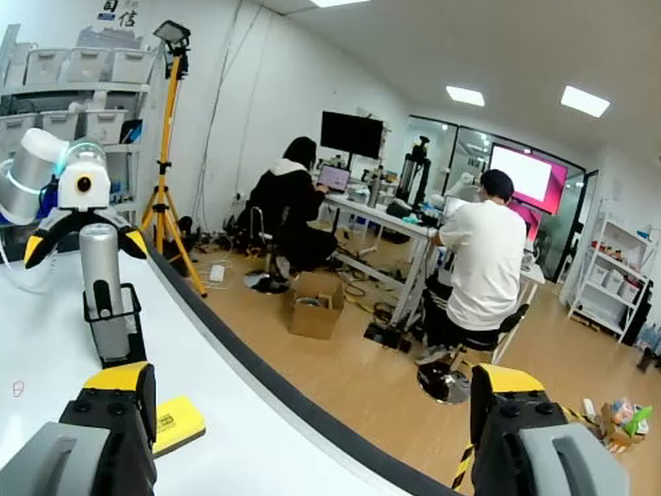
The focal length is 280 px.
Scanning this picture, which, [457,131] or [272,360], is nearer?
[272,360]

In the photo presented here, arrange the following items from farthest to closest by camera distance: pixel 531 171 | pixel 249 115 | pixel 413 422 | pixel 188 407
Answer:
pixel 249 115, pixel 531 171, pixel 413 422, pixel 188 407

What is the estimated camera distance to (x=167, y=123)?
145.2 cm

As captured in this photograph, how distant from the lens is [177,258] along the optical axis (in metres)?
1.927

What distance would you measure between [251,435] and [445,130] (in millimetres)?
6062

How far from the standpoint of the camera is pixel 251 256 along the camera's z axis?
2.613 m

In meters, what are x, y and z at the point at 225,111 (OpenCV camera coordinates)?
(-1.034, -1.379, 2.448)

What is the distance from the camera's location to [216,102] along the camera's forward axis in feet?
7.628

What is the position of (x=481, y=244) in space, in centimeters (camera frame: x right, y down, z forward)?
(69.4, -1.5, 115.7)

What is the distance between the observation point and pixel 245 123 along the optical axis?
2695mm

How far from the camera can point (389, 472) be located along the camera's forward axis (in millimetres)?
247

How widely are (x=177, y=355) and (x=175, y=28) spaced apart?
176.8 cm

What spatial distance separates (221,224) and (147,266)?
8.137 feet

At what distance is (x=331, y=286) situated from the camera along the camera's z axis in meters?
1.987

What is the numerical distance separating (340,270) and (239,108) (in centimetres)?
197.4

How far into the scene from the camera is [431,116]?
520.0cm

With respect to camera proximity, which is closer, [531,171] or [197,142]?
[531,171]

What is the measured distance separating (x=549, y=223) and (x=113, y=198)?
21.093 ft

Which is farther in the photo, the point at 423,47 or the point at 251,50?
the point at 423,47

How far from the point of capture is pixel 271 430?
0.919ft

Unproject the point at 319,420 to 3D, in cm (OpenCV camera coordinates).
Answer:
(-1.1, 22.0, 31.1)

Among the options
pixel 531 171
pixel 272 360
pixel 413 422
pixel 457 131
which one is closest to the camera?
pixel 413 422

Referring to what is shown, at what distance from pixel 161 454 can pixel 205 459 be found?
5.0cm
